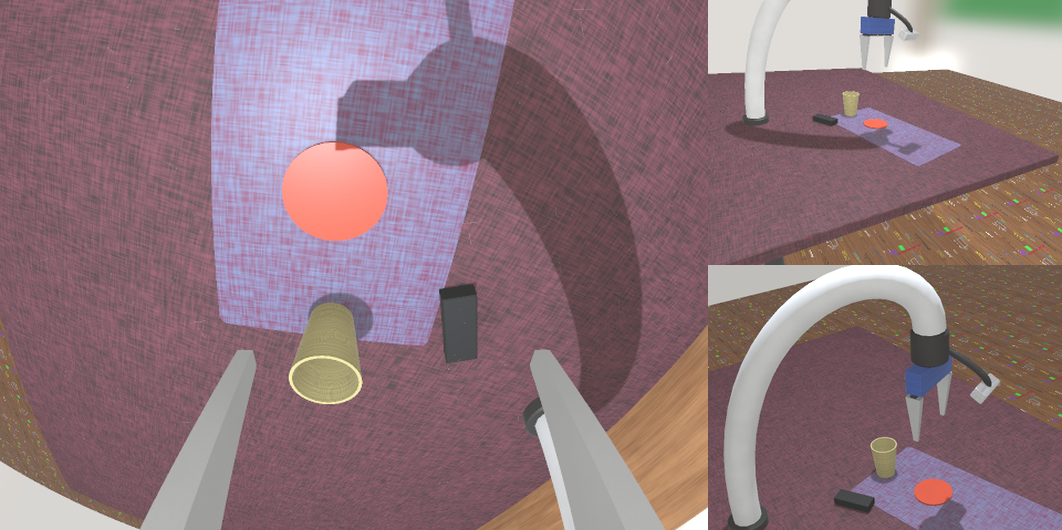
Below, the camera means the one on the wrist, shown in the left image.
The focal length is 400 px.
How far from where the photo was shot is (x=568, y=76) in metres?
0.274

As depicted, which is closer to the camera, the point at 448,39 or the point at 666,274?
the point at 448,39

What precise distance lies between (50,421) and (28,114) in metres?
0.616

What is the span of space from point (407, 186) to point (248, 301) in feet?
0.660

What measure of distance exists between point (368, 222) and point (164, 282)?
23.1 centimetres

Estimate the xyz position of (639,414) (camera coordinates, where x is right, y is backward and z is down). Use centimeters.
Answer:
(45.6, -49.0, 24.3)

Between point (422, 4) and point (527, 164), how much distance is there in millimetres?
165

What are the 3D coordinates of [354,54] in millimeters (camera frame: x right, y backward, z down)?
(-1, -277, -163)

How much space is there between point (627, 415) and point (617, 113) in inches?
19.57

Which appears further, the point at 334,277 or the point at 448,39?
the point at 334,277

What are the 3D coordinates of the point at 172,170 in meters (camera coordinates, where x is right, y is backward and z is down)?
(-0.167, -0.331, -0.086)

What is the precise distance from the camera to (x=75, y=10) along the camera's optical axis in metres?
0.245

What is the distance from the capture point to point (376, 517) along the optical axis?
695 mm

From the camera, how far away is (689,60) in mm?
246

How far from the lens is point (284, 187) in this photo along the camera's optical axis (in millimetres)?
333

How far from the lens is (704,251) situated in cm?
35.4

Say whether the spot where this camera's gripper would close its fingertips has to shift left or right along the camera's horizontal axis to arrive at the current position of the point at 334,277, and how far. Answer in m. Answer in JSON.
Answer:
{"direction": "left", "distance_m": 0.036}

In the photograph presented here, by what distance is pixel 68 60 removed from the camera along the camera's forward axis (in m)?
0.270

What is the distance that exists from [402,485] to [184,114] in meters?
0.643

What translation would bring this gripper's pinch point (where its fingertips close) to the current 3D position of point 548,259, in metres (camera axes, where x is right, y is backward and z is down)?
(0.181, -0.224, -0.042)

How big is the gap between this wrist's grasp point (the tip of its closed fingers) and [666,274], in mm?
427

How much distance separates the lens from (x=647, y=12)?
231 mm

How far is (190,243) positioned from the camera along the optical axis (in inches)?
14.59
